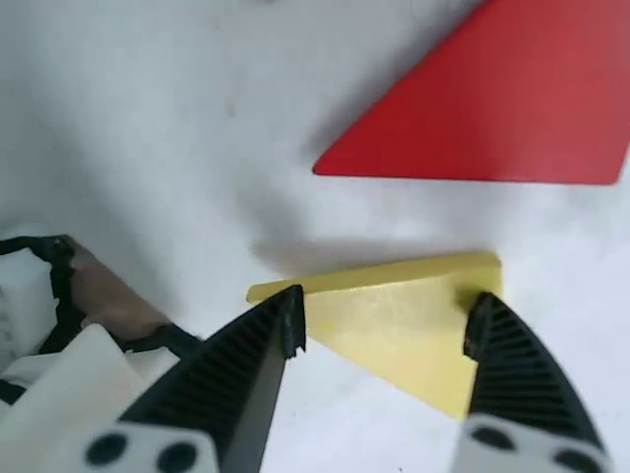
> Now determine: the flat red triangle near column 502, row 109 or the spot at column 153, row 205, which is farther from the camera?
The spot at column 153, row 205.
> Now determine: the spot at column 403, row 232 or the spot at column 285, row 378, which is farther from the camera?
The spot at column 285, row 378.
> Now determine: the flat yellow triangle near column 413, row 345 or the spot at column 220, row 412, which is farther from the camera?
The flat yellow triangle near column 413, row 345.
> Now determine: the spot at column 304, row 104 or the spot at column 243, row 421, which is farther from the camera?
The spot at column 304, row 104.
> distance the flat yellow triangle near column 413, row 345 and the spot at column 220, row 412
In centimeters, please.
Approximately 6.5 cm.
